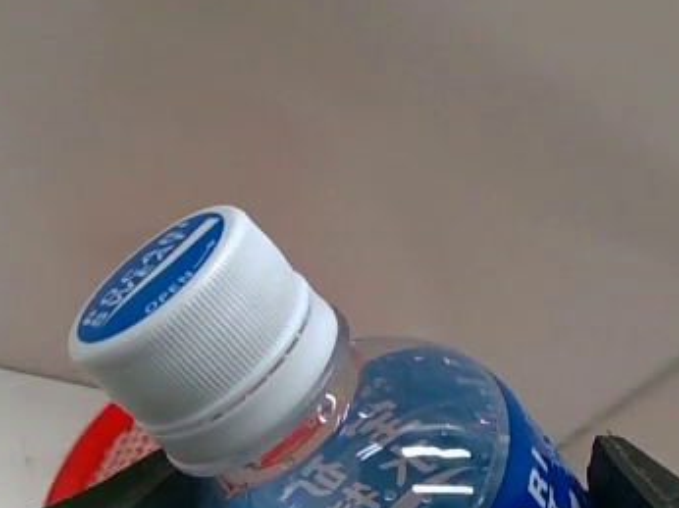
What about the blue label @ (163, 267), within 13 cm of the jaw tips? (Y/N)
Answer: Y
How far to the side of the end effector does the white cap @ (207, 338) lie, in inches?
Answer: The horizontal offset in the image from the tool tip to the white cap @ (207, 338) is 0.9 in to the left.
